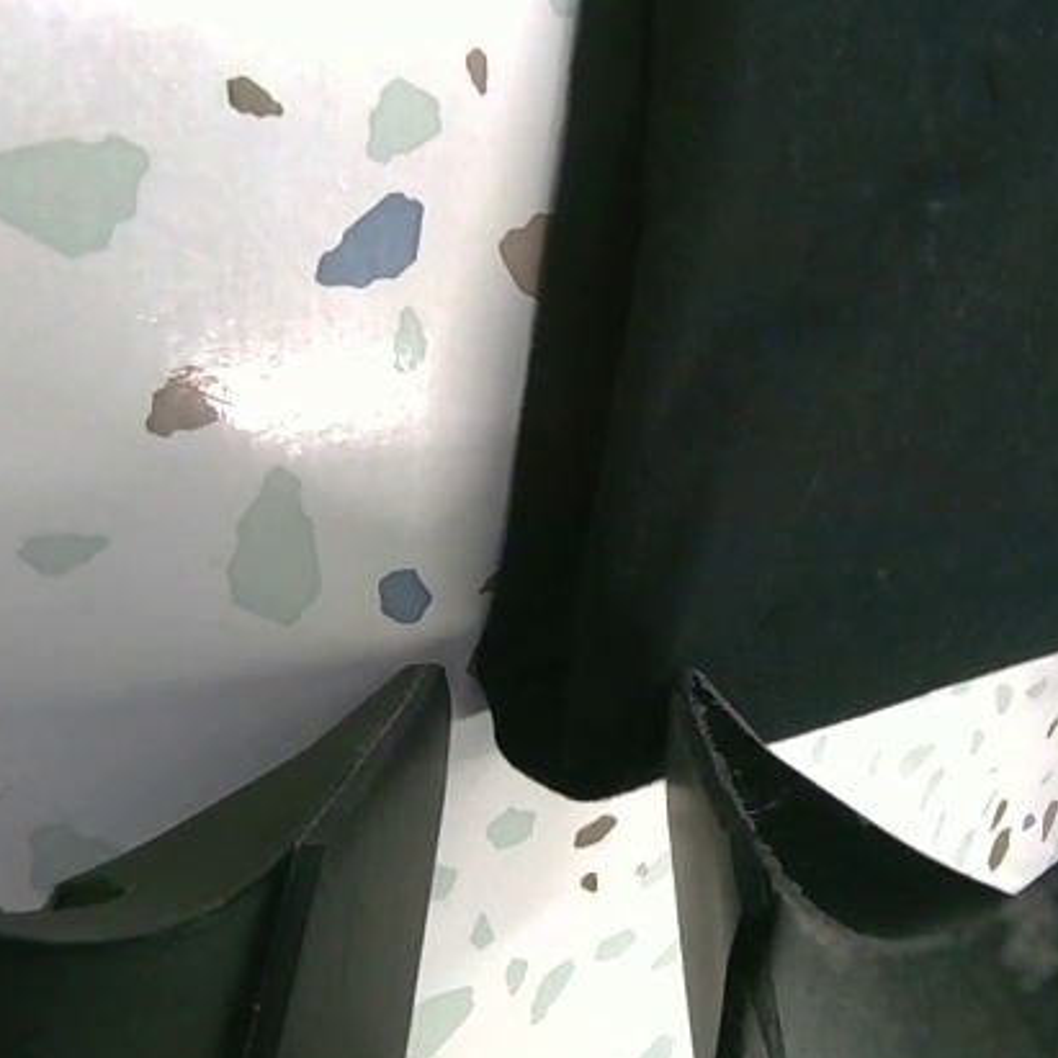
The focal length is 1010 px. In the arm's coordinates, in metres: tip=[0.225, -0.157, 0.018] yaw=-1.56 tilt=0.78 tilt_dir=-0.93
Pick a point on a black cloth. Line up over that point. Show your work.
Black cloth: at (935, 176)
Going straight down, the gripper lands at: (507, 654)
Offset right in the picture ≈ 0.087 m
Offset up in the picture ≈ 0.068 m
Picture right, in the arm's axes = (cos(yaw), sin(yaw)) = (cos(-1.56), sin(-1.56)) = (0.011, -1.000)
Picture up, in the arm's axes = (-sin(yaw), cos(yaw)) = (1.000, 0.011)
Move = offset right · picture right + offset up · picture up = 0.087 · (0.011, -1.000) + 0.068 · (1.000, 0.011) = (0.069, -0.086) m
Target = tip + move = (0.225, -0.157) + (0.069, -0.086) = (0.294, -0.243) m
Distance to move = √(0.069² + (-0.086)²) = 0.110 m
Lined up before moving (within 0.02 m)? 0.110 ≥ 0.02, so no
